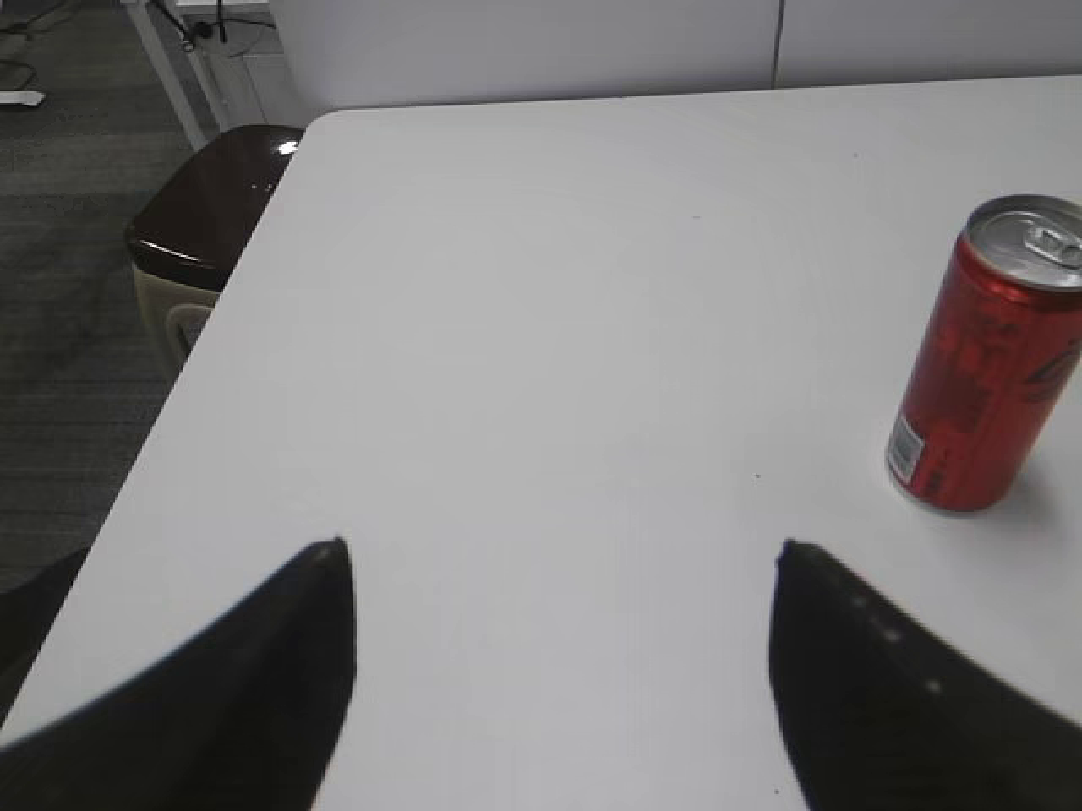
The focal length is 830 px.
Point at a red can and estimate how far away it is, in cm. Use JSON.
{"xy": [984, 381], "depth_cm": 32.5}
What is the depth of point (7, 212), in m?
1.763
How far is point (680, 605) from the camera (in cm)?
36.0
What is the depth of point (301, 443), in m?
0.437
